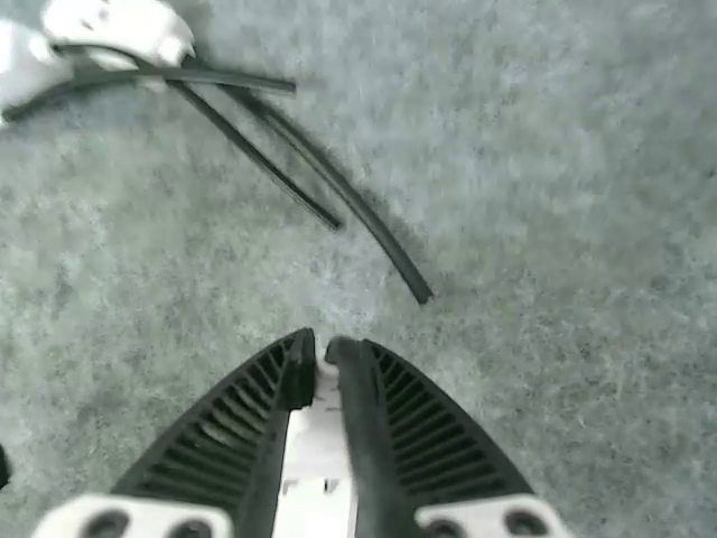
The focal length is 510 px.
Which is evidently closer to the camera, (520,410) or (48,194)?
(520,410)

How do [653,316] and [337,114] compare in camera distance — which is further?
[337,114]

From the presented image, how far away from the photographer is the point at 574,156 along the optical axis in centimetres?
16.3

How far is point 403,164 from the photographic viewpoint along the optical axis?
175 mm

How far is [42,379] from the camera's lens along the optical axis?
19.1cm

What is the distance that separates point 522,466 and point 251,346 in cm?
9.4

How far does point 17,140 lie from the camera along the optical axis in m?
0.213

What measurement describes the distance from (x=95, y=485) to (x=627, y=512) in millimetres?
173

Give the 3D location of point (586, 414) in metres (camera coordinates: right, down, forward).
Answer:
(0.068, 0.044, 0.150)

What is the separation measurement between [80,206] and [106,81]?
0.049 m

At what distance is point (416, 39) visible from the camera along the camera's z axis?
7.12 inches

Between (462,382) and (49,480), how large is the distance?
15.2cm

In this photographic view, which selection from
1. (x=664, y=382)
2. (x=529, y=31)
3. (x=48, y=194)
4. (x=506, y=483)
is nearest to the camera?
(x=506, y=483)

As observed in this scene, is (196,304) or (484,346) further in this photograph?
(196,304)

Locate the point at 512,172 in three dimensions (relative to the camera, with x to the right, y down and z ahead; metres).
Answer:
(0.052, -0.030, 0.166)

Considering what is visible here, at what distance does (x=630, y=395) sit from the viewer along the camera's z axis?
148 mm

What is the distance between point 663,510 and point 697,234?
0.261ft

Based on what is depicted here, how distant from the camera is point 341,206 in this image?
17.7 cm

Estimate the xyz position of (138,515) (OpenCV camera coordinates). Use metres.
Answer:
(-0.031, 0.036, 0.073)

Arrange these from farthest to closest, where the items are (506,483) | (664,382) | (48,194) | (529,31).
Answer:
(48,194) → (529,31) → (664,382) → (506,483)

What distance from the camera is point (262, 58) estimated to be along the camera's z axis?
194 mm

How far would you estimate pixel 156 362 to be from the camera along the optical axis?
0.182m

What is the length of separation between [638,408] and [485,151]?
90mm
